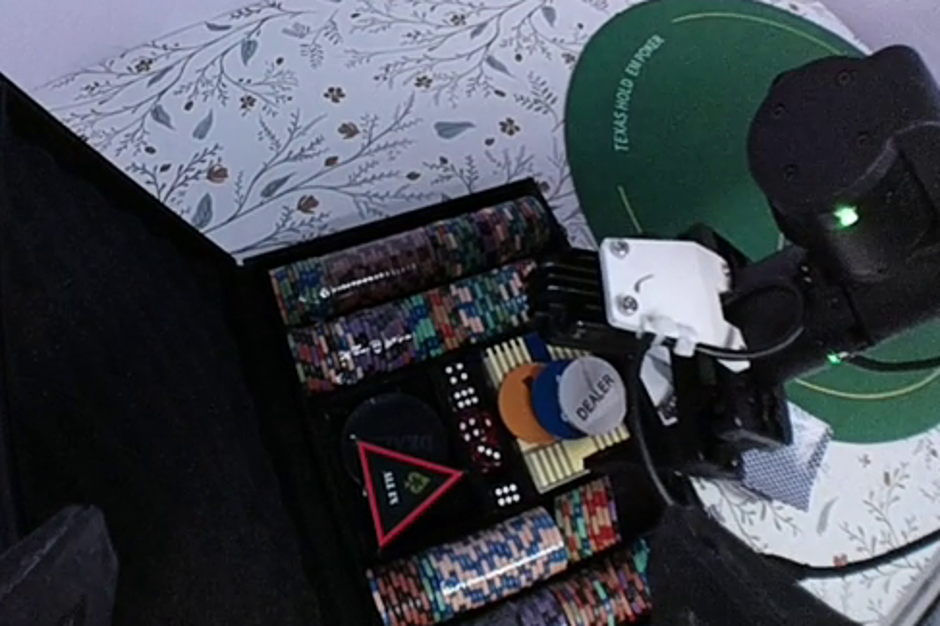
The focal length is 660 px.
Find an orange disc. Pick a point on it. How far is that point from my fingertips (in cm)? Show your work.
Where the fingertips would meet: at (380, 551), depth ≈ 9.4 cm
Orange disc: at (520, 418), depth ≈ 35.6 cm
Ahead = object depth − fingertip depth = 35.6 − 9.4 = 26.2 cm
Right of the fingertips ≈ 8.0 cm
Down from the fingertips ≈ 6.2 cm
Distance = √(ahead² + right² + down²) = √(26.2² + 8.0² + 6.2²) = 28.1 cm
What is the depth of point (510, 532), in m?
0.311
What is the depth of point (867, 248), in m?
0.173
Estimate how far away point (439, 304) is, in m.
0.380
